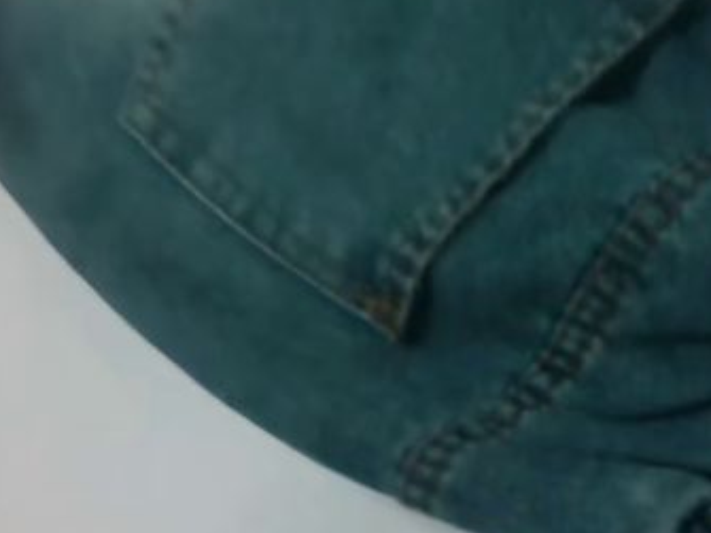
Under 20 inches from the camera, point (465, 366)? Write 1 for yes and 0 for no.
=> 1
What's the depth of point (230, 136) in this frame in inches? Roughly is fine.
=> About 13 inches.
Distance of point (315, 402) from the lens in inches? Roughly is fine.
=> About 11 inches.
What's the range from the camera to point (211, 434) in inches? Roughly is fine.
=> About 12 inches.
